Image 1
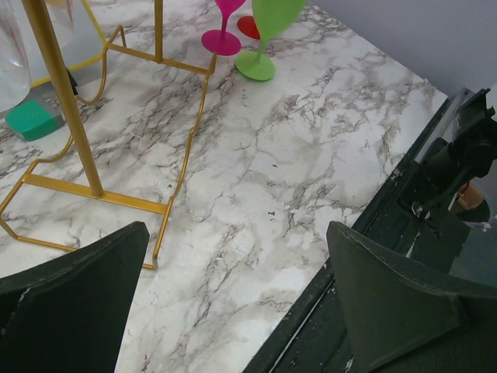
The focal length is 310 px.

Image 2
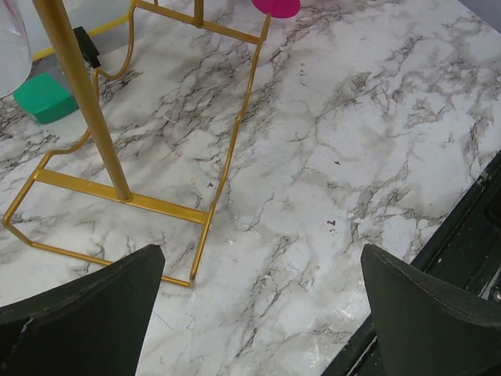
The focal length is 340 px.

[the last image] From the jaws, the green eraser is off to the left as seen in the photo.
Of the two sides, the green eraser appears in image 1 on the left.
